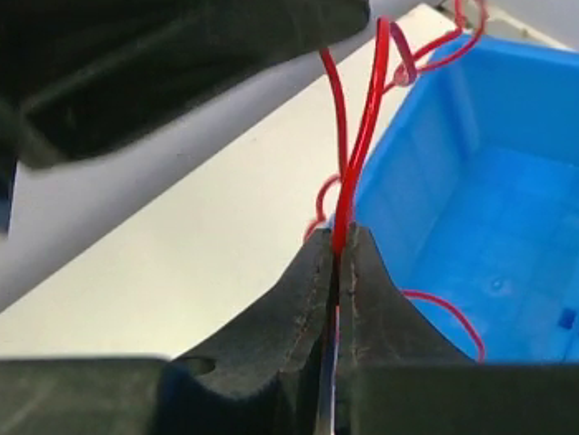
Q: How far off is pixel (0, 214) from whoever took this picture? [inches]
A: 6.0 inches
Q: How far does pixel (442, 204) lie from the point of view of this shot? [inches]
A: 19.1 inches
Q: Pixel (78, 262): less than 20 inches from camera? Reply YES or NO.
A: NO
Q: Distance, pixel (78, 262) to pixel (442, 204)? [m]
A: 0.323 metres
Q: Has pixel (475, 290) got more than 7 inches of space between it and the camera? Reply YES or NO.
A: YES
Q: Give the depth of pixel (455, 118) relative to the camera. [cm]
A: 46.6 centimetres
